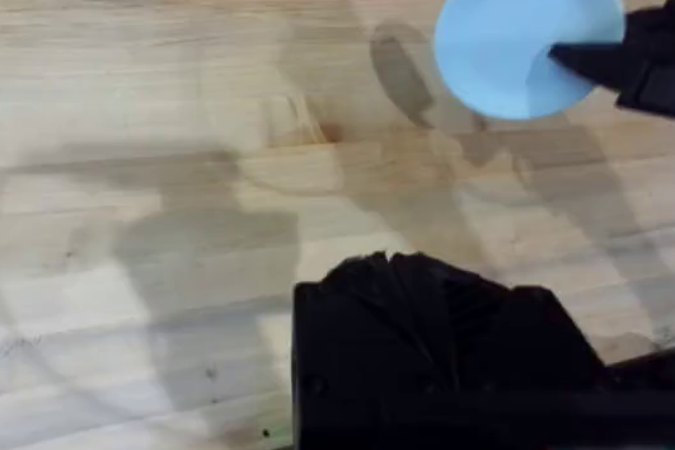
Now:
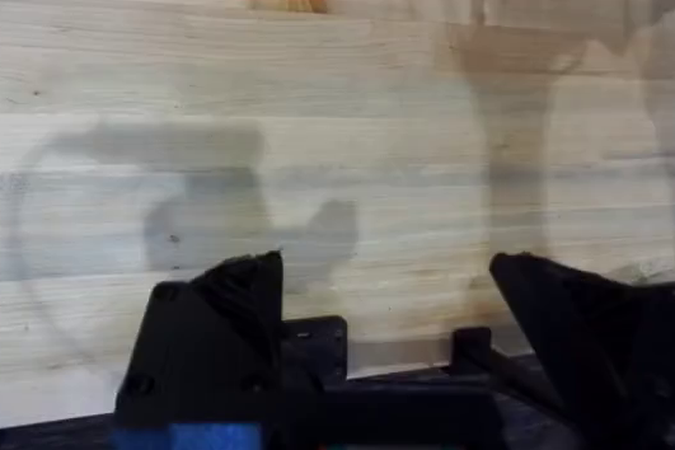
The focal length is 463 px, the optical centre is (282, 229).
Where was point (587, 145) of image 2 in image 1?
[591, 228]
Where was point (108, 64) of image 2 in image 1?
[136, 217]
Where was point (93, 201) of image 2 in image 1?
[129, 349]
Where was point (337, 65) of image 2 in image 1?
[352, 188]
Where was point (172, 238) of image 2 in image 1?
[208, 373]
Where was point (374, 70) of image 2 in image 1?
[387, 187]
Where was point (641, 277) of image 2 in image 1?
[655, 344]
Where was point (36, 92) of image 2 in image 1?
[68, 253]
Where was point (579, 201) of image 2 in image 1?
[589, 281]
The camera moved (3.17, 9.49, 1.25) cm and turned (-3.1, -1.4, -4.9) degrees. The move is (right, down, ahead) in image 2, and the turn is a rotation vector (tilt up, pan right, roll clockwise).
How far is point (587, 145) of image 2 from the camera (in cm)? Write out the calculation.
In image 1: (591, 228)
Lens distortion: small
With the camera's turn undone = (591, 228) rotated by (3.1, 1.4, 4.9) degrees = (608, 230)
Parallax in y = 230 − 145 = 85 px
Pixels from centre = 230 − 229 = 1 px
Depth = (focal length × move down − pixels from centre × move ahead) / parallax = (463 × 9.49 − 1 × 1.25) / 85 = (4393.87 − 1.25) / 85 = 4392.62 / 85 = 51.7 cm
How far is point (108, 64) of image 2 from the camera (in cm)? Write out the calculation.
In image 1: (136, 217)
Lens distortion: small
With the camera's turn undone = (136, 217) rotated by (3.1, 1.4, 4.9) degrees = (150, 180)
Parallax in y = 180 − 64 = 116 px
Pixels from centre = 180 − 229 = -49 px
Depth = (focal length × move down − pixels from centre × move ahead) / parallax = (463 × 9.49 − (-49) × 1.25) / 116 = (4393.87 − (-61.25)) / 116 = 4455.12 / 116 = 38.4 cm
